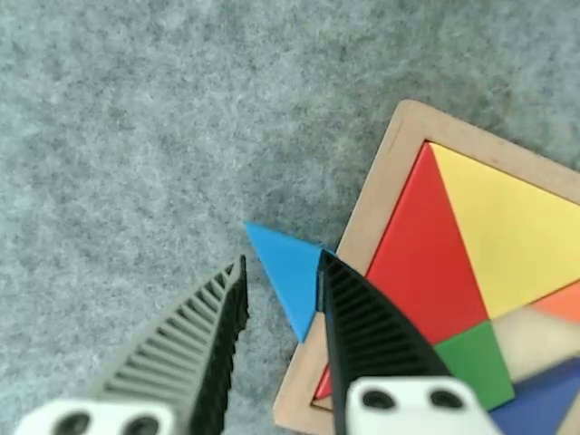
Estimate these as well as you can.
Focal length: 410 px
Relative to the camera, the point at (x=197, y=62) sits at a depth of thirteen centimetres.
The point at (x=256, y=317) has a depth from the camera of fifteen centimetres.
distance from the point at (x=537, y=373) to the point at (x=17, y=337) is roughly nineteen centimetres
